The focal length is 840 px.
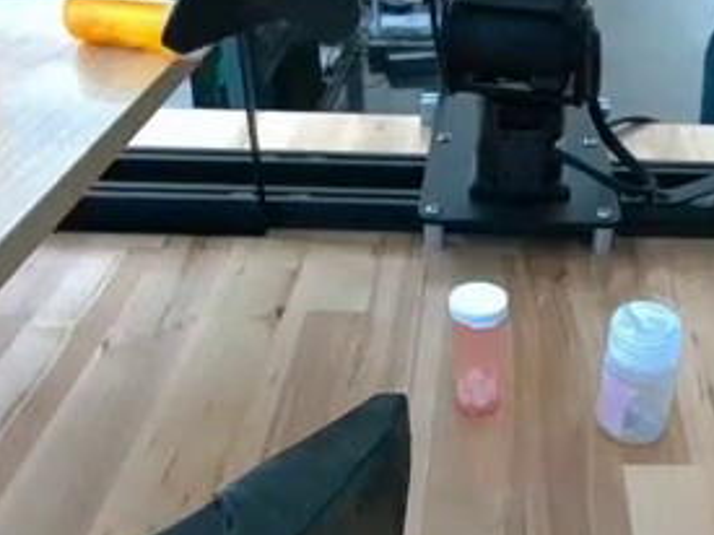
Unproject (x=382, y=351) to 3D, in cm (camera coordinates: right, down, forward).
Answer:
(1.5, 4.4, 44.7)

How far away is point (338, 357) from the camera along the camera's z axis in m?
0.446

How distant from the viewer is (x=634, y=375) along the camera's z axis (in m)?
0.351

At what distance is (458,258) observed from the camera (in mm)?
518

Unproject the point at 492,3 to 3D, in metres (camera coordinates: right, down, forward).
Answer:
(0.077, -0.150, 0.478)

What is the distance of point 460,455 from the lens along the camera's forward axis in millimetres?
378

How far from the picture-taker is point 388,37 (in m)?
2.632

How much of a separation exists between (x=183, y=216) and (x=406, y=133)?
0.626 feet

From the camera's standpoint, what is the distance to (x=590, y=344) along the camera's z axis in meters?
0.435

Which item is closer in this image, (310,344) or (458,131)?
(310,344)

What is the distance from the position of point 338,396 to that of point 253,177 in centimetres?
21.8

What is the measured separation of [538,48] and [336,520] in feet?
1.449

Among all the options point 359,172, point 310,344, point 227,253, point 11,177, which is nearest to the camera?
point 11,177

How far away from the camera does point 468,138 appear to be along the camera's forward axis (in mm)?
601

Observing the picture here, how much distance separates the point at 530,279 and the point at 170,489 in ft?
0.755

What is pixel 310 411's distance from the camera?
1.354 ft

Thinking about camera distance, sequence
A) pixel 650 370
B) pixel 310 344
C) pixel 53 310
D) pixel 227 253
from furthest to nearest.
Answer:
pixel 227 253 → pixel 53 310 → pixel 310 344 → pixel 650 370

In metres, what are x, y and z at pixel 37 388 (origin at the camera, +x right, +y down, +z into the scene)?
(-0.151, 0.059, 0.447)

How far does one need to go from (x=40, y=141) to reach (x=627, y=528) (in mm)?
269

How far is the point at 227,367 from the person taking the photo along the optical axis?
17.62 inches

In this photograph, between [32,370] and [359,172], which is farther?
[359,172]

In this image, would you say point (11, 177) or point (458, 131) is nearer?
point (11, 177)

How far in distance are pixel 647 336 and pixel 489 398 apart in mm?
86
